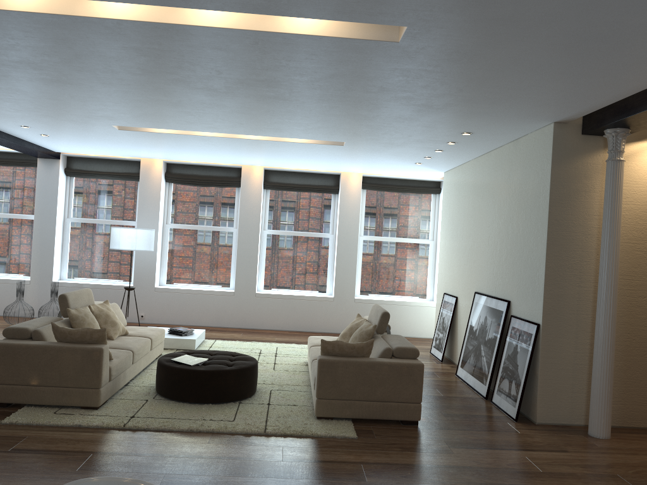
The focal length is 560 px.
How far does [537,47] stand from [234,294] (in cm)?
770

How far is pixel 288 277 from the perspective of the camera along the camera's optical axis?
10.7m

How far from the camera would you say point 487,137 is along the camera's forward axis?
6.47 metres

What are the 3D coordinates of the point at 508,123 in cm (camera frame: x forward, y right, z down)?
(572, 189, -122)

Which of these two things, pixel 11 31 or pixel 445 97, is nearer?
pixel 11 31

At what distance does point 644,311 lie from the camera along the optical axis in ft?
18.4

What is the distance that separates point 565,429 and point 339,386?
7.42 feet

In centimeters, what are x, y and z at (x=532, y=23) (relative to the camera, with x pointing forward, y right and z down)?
(324, 121, -127)

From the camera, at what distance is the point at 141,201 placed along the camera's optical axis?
33.6 feet

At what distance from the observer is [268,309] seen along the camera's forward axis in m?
10.4

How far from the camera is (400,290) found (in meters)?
10.9

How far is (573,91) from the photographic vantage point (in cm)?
451

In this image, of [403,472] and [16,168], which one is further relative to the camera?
[16,168]

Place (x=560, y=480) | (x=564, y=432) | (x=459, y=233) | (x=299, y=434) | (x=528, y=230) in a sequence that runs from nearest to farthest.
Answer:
(x=560, y=480) < (x=299, y=434) < (x=564, y=432) < (x=528, y=230) < (x=459, y=233)

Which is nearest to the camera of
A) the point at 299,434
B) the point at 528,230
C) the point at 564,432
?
the point at 299,434

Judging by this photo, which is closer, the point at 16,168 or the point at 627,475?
the point at 627,475

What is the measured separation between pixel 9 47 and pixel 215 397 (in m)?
3.49

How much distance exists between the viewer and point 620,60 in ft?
12.3

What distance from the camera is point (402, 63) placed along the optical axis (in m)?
4.07

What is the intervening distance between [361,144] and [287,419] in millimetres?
3778

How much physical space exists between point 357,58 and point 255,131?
10.3 feet

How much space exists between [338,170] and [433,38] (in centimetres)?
661

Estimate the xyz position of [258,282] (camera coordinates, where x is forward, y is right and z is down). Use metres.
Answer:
(10.69, -1.24, 0.77)
